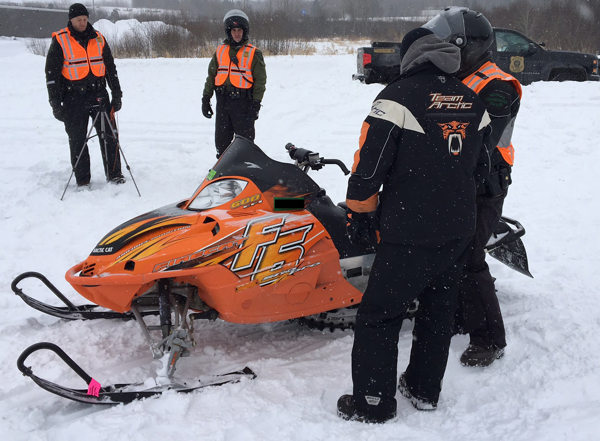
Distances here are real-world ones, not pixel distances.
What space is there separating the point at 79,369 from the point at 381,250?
154 cm

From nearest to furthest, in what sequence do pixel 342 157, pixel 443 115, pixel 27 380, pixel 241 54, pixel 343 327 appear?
pixel 443 115 < pixel 27 380 < pixel 343 327 < pixel 241 54 < pixel 342 157

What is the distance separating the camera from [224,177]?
285cm

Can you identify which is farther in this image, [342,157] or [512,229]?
[342,157]

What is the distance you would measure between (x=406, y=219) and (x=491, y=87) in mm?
922

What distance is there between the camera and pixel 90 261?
2698 millimetres

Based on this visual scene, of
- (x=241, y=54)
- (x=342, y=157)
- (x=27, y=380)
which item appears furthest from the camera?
(x=342, y=157)

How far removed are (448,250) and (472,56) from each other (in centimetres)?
108

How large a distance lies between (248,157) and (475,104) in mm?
1276

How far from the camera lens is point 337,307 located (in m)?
2.97

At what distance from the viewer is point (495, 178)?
270 cm

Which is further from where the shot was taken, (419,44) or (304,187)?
(304,187)

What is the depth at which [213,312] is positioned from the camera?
112 inches

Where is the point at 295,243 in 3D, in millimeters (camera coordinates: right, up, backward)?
(-23, -127, -2778)

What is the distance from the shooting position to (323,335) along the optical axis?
326cm

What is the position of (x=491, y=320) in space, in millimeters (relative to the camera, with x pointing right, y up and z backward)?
(1076, -560, -2883)

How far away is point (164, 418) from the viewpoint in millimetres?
2412

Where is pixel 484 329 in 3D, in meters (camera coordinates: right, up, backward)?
(1.05, -0.62, -2.90)

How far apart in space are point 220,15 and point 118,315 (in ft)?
84.5

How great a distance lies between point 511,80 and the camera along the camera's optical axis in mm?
2624

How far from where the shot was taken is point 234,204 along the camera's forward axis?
9.14 feet

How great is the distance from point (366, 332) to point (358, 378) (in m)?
0.22

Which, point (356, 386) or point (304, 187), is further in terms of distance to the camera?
point (304, 187)
